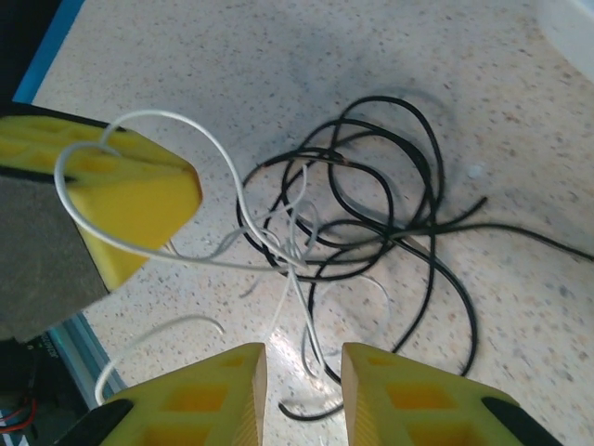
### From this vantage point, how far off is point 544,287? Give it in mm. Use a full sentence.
Along the camera's viewing axis, point 544,287 is 174 mm out.

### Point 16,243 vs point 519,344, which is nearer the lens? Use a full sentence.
Out of point 16,243 and point 519,344, closest to the camera is point 16,243.

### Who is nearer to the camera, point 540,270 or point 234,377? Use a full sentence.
Depth-wise, of point 540,270 and point 234,377, the nearer is point 234,377.

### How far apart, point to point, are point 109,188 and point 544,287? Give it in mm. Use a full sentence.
The distance separating point 109,188 and point 544,287 is roughly 191 mm.

